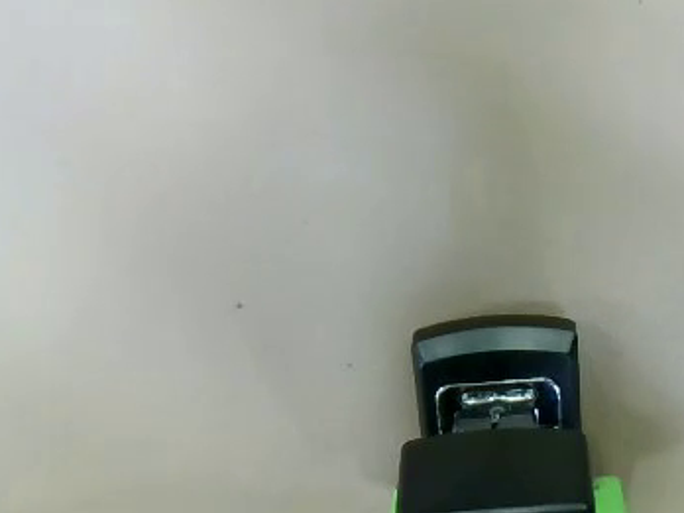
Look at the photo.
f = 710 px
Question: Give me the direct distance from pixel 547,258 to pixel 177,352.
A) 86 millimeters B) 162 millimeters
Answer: A) 86 millimeters

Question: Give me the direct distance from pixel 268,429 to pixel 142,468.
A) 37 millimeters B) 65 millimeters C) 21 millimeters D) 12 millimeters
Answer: A) 37 millimeters

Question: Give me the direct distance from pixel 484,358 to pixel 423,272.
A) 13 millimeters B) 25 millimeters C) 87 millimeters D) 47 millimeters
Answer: B) 25 millimeters

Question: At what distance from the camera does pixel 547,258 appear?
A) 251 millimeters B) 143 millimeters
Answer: B) 143 millimeters

